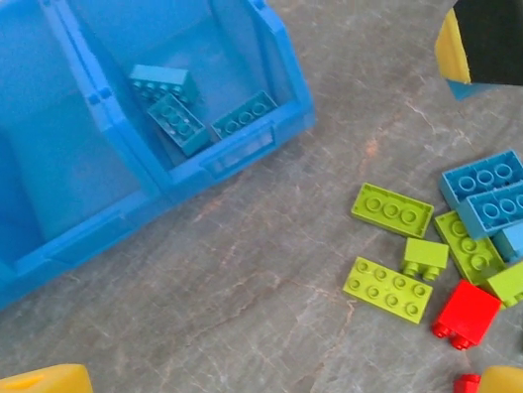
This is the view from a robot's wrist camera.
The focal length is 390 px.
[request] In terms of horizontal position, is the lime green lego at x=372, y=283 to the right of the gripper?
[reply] yep
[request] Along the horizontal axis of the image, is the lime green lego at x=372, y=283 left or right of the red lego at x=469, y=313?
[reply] left
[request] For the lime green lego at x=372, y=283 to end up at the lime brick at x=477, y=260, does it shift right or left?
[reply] right
